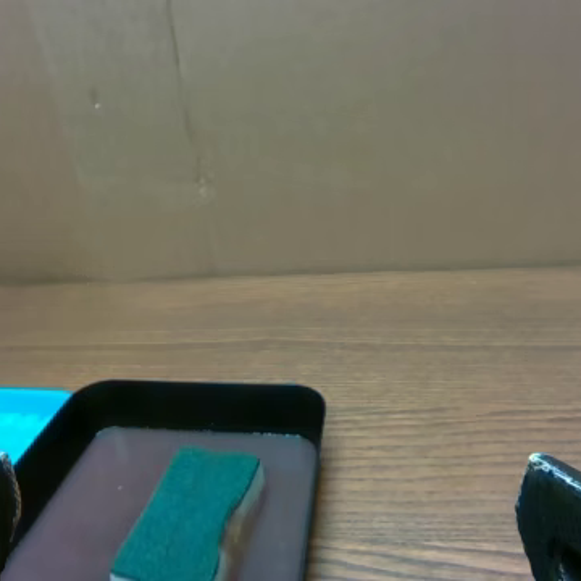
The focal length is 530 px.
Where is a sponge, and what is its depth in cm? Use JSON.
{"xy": [189, 533], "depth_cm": 27.2}
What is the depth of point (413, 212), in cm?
58.0
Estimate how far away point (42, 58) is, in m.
0.564
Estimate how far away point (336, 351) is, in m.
0.474
